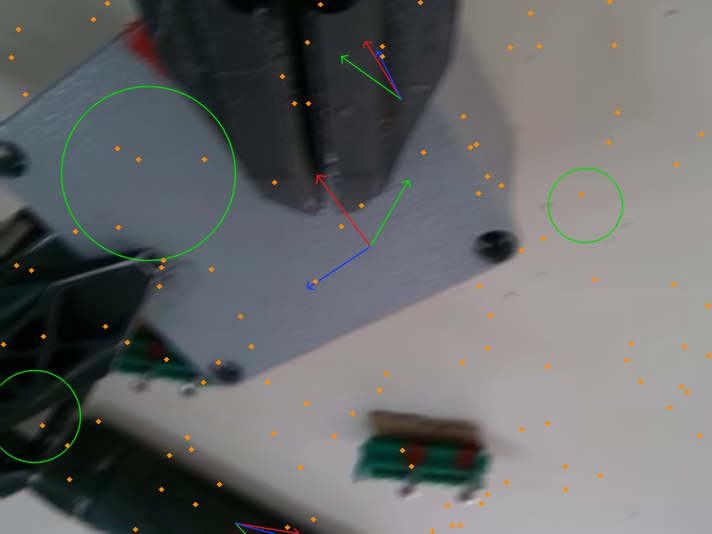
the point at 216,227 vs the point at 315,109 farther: point at 216,227
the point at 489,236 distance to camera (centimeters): 11.2
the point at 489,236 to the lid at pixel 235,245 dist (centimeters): 4.8
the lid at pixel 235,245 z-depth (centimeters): 11.5
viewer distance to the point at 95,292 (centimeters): 11.8
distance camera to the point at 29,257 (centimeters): 12.2
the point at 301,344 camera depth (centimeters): 13.0
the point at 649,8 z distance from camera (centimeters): 12.5
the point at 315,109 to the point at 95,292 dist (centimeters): 7.0
